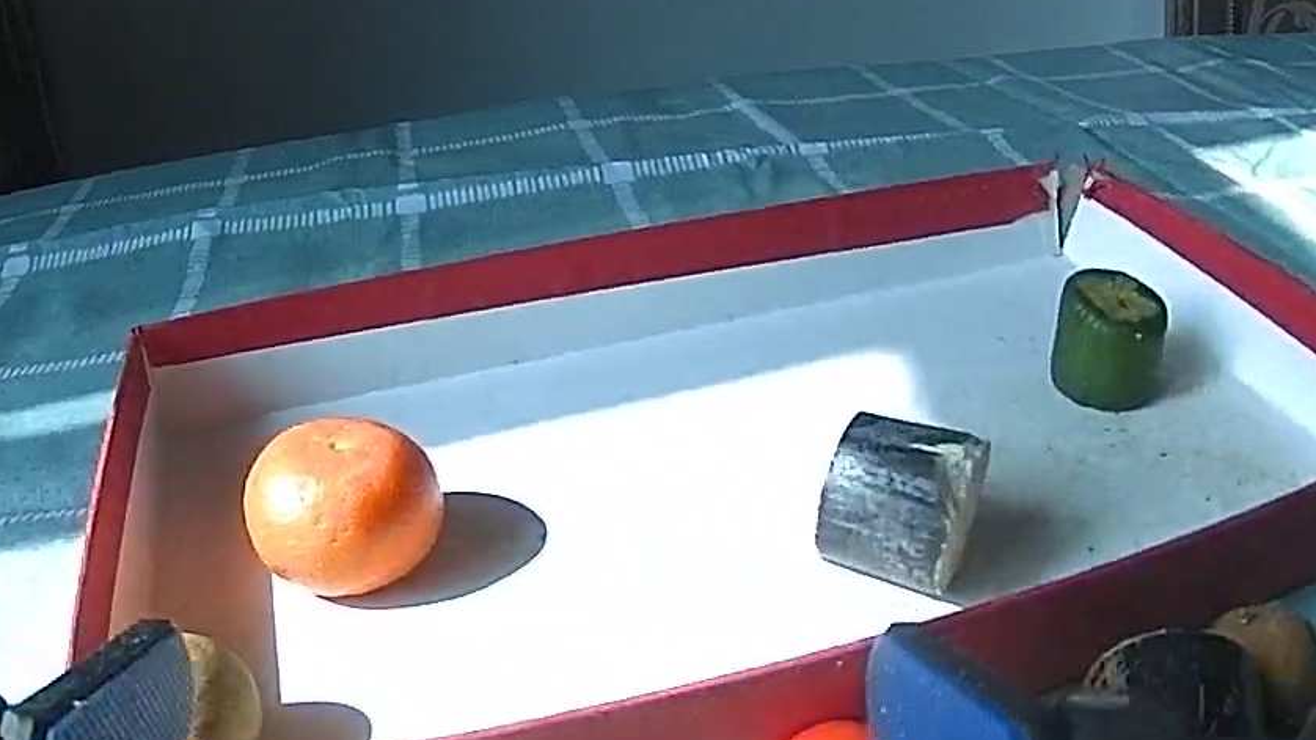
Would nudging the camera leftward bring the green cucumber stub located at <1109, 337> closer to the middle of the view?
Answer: No
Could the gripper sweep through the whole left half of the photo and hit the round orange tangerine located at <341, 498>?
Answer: Yes
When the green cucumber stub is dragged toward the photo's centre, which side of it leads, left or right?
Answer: Left
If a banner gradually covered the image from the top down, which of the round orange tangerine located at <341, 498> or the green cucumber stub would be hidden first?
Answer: The green cucumber stub
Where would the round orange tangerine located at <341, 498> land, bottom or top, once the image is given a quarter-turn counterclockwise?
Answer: Bottom
